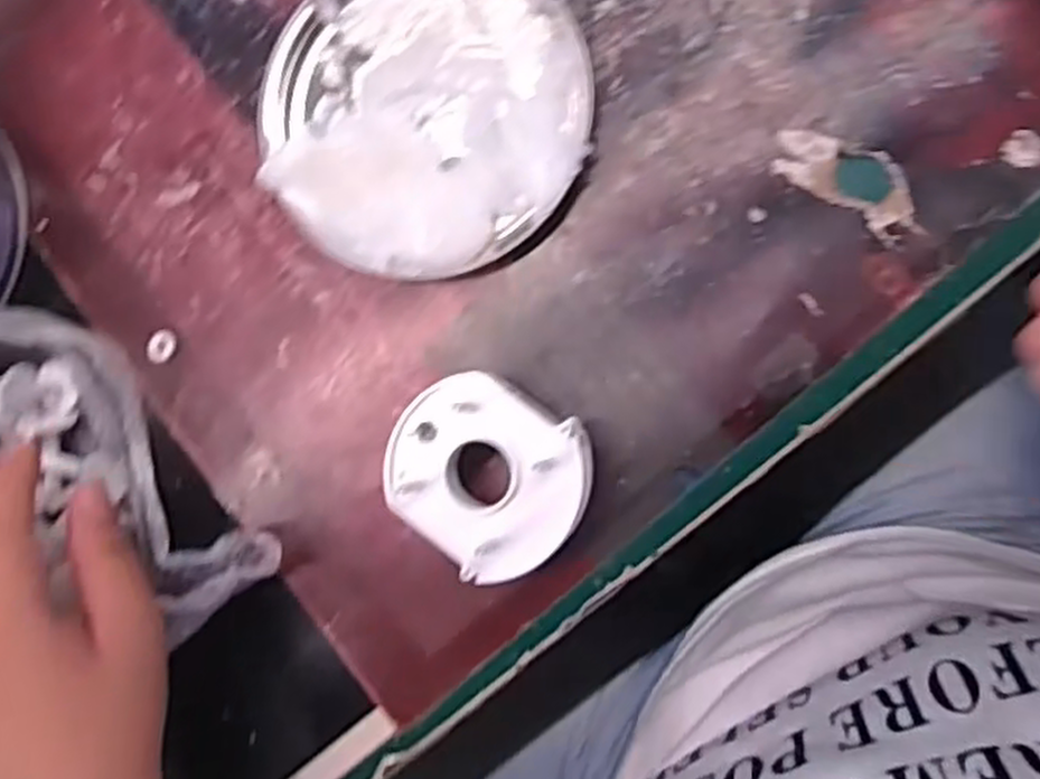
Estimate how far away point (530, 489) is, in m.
0.304
